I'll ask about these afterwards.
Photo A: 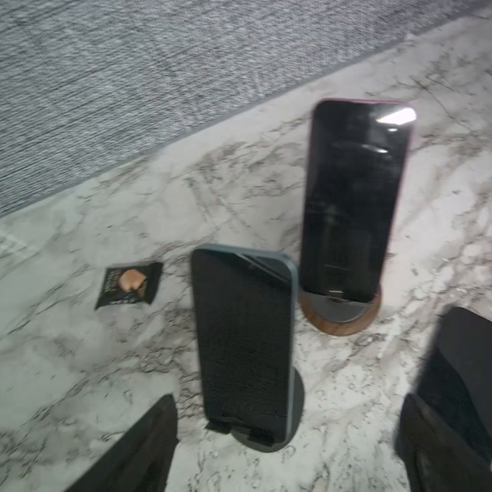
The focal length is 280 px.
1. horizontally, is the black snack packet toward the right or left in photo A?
left
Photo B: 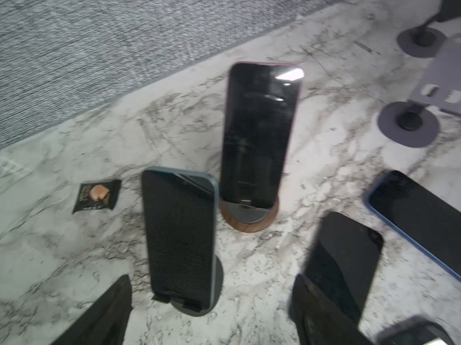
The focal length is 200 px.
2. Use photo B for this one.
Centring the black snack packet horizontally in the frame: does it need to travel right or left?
right
